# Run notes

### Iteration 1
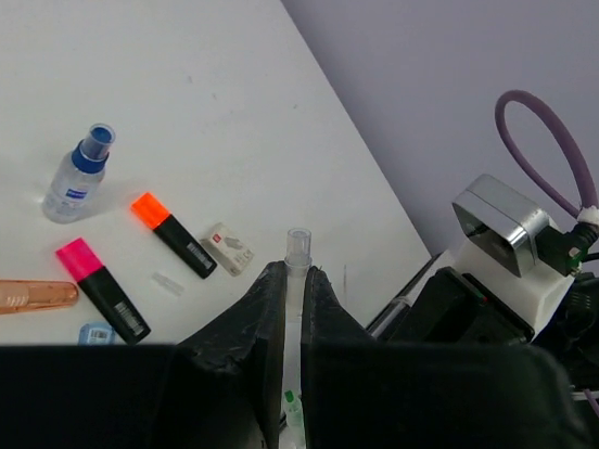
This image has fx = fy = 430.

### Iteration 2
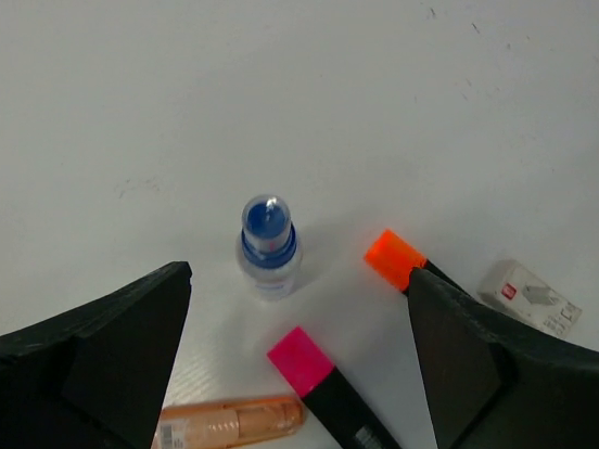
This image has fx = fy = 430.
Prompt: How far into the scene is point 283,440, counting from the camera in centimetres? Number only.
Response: 24.6

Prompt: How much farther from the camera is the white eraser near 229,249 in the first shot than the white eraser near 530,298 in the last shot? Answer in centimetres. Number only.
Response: 20.8

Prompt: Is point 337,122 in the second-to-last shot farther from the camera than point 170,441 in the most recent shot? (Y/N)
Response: Y

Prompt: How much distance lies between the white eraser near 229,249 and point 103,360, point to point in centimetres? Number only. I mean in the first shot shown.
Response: 43.8

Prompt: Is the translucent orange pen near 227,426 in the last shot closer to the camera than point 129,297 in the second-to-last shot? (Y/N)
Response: Y

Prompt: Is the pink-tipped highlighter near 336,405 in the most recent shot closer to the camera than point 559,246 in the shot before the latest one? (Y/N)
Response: N

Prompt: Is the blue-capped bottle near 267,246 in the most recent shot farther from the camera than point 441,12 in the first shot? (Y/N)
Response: N

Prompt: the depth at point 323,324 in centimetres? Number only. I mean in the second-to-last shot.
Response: 9.0

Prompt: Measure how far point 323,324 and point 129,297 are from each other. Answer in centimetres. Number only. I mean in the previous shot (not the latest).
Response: 35.1

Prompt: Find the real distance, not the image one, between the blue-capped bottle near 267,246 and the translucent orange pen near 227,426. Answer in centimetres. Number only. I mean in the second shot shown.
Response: 13.0

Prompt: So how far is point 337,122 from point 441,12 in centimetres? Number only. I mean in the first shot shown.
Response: 23.0

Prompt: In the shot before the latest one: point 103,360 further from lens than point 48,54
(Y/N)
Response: N

